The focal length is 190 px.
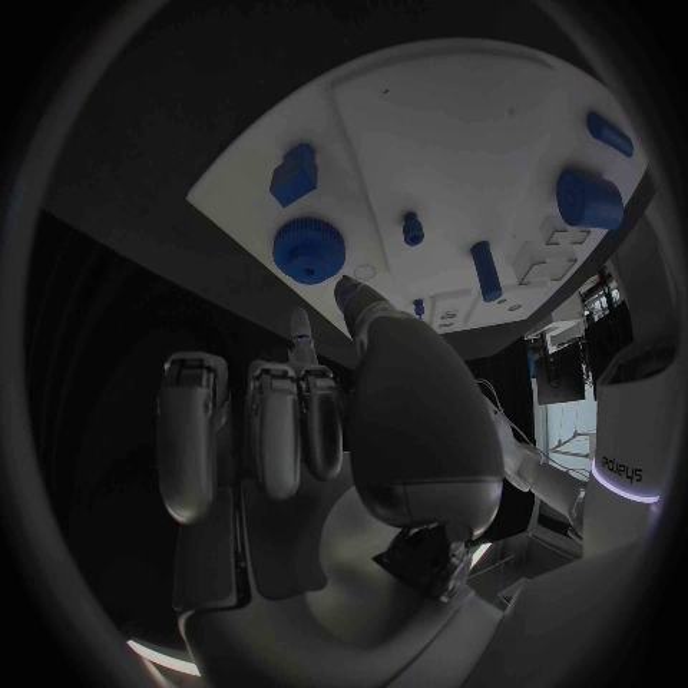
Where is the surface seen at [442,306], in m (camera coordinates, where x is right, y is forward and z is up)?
(0.142, 0.243, 0.042)

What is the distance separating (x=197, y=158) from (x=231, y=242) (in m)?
0.075

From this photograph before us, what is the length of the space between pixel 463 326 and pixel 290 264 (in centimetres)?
33.5

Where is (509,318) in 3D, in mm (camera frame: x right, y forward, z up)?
(335, 291, 40)

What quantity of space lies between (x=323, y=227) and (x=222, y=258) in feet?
0.370

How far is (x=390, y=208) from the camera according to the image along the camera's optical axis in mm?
107

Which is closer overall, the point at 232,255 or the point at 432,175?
the point at 432,175

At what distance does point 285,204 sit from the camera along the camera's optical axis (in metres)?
0.088

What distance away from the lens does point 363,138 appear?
7.0cm

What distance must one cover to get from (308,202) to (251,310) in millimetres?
193

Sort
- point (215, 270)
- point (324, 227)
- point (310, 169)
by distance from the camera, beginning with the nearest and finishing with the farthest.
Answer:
1. point (310, 169)
2. point (324, 227)
3. point (215, 270)

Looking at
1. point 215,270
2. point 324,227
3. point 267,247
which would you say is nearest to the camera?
point 324,227

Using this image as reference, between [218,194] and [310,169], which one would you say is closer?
[310,169]

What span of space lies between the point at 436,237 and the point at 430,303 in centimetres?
13.8

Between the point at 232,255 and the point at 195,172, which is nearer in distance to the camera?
the point at 195,172

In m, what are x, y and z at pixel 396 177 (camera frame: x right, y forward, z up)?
(0.031, 0.088, 0.073)

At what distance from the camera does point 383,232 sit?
12.6 cm

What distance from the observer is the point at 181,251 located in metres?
0.146

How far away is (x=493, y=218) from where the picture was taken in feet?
0.329

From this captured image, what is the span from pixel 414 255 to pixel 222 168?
0.150 meters

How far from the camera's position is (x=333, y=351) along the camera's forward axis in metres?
0.483

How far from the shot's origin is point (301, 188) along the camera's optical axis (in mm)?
81

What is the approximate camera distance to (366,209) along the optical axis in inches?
4.86
